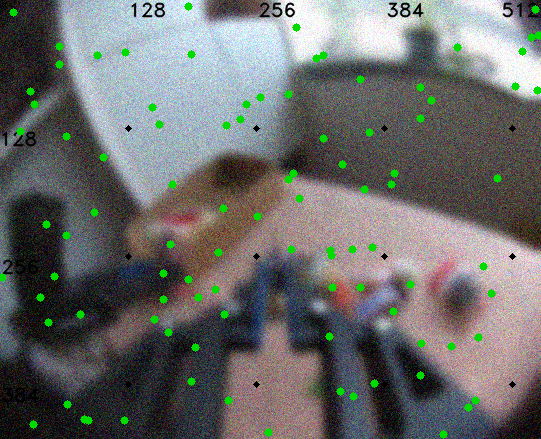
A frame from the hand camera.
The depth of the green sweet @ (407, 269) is 19.8 cm.
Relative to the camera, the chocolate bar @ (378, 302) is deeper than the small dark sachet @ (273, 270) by 6.1 cm.
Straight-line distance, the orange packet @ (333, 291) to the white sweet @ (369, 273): 4.9 cm.
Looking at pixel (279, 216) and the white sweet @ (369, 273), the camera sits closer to the white sweet @ (369, 273).
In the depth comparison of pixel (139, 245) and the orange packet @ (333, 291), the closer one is the orange packet @ (333, 291).
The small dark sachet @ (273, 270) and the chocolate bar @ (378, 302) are 13.6 cm apart.
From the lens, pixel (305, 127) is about 78.8 cm away.
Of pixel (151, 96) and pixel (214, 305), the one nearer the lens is pixel (214, 305).
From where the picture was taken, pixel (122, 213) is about 45.6 cm away.
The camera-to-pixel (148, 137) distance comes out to 35.6 cm.
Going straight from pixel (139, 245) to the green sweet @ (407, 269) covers 40.4 cm.
